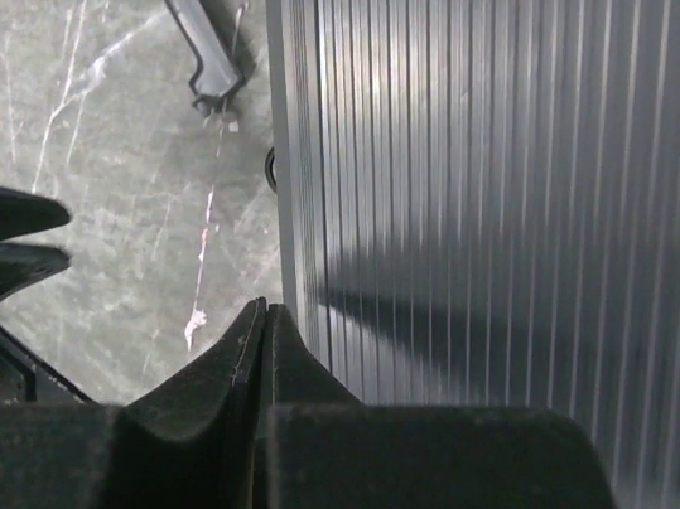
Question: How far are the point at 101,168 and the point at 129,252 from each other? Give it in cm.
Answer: Approx. 6.2cm.

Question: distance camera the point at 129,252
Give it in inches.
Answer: Approx. 14.5in.

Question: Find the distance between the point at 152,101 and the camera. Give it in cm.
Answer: Approx. 32.7cm.

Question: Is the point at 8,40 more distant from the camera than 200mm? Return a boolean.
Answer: True

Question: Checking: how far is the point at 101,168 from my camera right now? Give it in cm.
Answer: Approx. 36.4cm.

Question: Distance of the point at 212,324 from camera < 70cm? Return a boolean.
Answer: True

